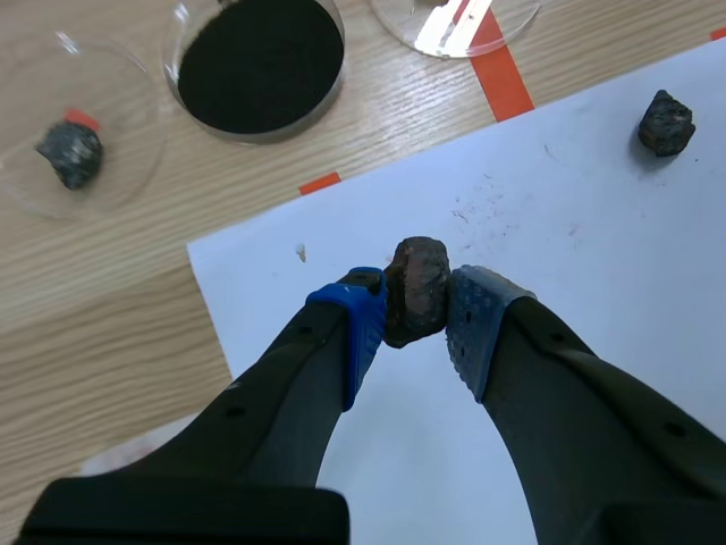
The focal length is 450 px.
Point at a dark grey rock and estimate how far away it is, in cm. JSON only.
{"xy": [72, 151], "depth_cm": 19.6}
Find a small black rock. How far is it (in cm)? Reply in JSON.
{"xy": [668, 124], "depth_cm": 19.3}
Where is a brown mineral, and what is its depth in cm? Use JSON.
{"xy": [419, 290], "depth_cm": 14.7}
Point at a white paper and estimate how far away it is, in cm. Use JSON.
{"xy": [601, 261], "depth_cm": 20.5}
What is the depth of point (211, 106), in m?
0.207
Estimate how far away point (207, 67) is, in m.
0.208
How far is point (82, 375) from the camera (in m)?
0.205
